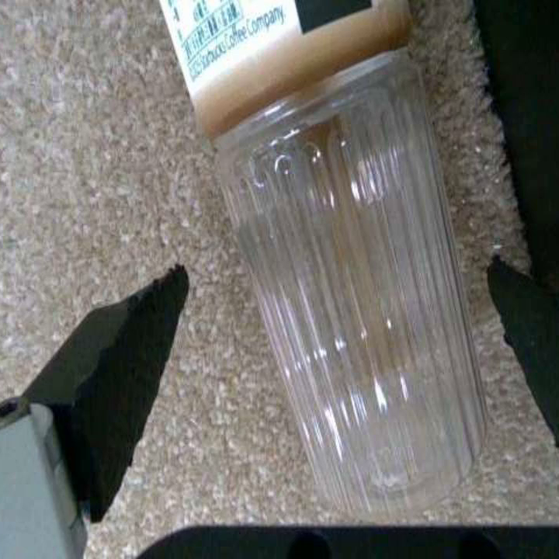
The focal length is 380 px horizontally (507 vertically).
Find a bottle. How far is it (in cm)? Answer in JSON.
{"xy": [307, 94], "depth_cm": 7.3}
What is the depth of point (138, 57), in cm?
12.1
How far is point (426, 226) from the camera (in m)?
0.093
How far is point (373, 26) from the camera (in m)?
0.072
